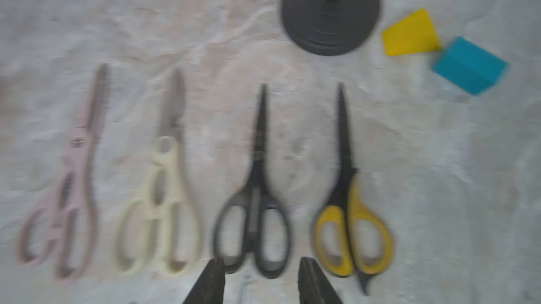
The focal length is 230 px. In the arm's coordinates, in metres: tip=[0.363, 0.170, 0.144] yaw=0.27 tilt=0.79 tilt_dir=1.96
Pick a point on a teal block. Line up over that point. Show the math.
Teal block: pixel (470, 66)
Where the gripper would land: (280, 238)
Offset right in the picture ≈ 0.186 m
Offset up in the picture ≈ 0.149 m
Picture right, in the arm's axes = (cos(yaw), sin(yaw)) = (cos(0.27), sin(0.27)) = (0.964, 0.267)
Picture up, in the arm's axes = (-sin(yaw), cos(yaw)) = (-0.267, 0.964)
Move = offset right * picture right + offset up * picture up = 0.186 * (0.964, 0.267) + 0.149 * (-0.267, 0.964) = (0.140, 0.193) m
New position = tip + move = (0.363, 0.170) + (0.140, 0.193) = (0.503, 0.363) m
Length of the move = sqrt(0.140^2 + 0.193^2) = 0.238 m
Lined up before moving (within 0.02 m)? 0.238 >= 0.02, so no
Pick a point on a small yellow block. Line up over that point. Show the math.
Small yellow block: pixel (409, 31)
Where the gripper would land: (280, 238)
Offset right in the picture ≈ 0.140 m
Offset up in the picture ≈ 0.192 m
Picture right, in the arm's axes = (cos(yaw), sin(yaw)) = (cos(0.27), sin(0.27)) = (0.964, 0.267)
Picture up, in the arm's axes = (-sin(yaw), cos(yaw)) = (-0.267, 0.964)
Move = offset right * picture right + offset up * picture up = 0.140 * (0.964, 0.267) + 0.192 * (-0.267, 0.964) = (0.084, 0.222) m
New position = tip + move = (0.363, 0.170) + (0.084, 0.222) = (0.447, 0.392) m
Length of the move = sqrt(0.084^2 + 0.222^2) = 0.237 m
Lined up before moving (within 0.02 m)? 0.237 >= 0.02, so no
